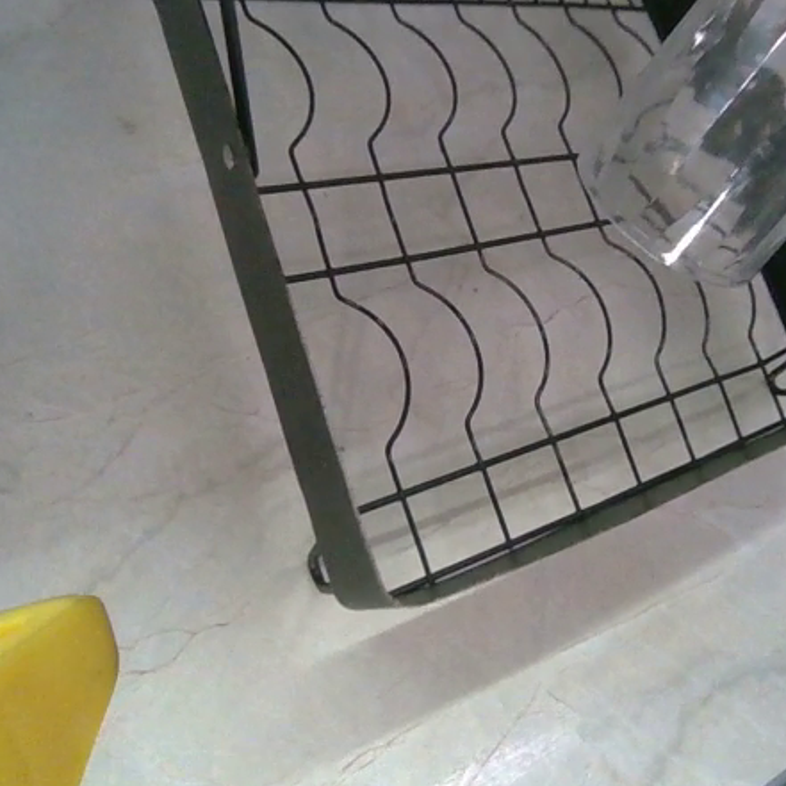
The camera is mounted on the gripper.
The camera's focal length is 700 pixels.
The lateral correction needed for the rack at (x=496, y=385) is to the right.
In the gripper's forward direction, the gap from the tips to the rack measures 213 millimetres.
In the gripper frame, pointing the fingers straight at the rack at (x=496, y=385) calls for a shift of 16 millimetres to the right and 73 millimetres down.
